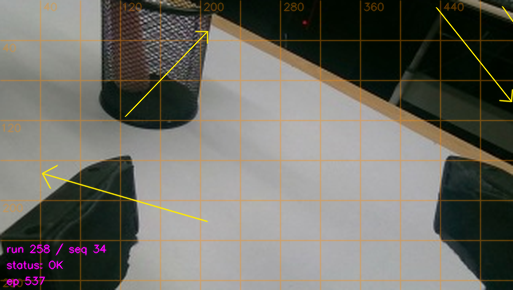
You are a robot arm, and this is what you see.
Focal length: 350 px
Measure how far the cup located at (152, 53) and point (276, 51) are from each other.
Best guess: 13 inches.
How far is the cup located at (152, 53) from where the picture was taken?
Estimated at 10 inches.
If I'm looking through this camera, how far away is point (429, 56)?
It's about 62 inches away.
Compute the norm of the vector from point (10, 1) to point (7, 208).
That's roughly 13 inches.
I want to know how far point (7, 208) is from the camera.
It's 8 inches away.
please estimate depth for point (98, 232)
The depth is 3 inches.
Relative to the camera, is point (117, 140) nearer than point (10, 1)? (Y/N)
Y
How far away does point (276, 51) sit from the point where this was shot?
I'd say 21 inches.
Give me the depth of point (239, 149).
Close to 11 inches.
